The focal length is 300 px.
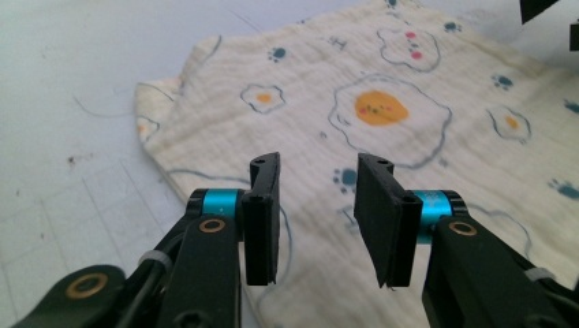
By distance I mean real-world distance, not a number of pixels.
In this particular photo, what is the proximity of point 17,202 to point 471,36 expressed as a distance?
1.153 feet

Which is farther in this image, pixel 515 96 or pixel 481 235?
pixel 515 96

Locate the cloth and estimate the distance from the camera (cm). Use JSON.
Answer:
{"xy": [383, 111], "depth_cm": 19.8}

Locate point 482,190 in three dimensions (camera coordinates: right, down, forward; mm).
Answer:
(108, 15, 164)

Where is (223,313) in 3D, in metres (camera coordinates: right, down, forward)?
(-0.010, 0.023, 0.046)

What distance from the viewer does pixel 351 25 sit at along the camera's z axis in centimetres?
26.6

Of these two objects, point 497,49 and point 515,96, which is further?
point 497,49

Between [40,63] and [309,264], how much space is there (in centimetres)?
23.2

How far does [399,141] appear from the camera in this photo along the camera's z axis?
182mm

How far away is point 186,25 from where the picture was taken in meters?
0.25

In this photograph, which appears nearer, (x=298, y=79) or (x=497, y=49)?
(x=298, y=79)

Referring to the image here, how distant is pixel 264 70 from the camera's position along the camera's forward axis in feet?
0.71

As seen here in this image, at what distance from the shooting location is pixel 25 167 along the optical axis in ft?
0.51

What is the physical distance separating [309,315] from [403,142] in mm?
115

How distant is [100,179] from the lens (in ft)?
0.50

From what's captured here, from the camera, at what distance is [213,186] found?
0.15 m

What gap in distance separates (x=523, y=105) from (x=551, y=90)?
0.118 ft

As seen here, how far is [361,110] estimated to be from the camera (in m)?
0.20
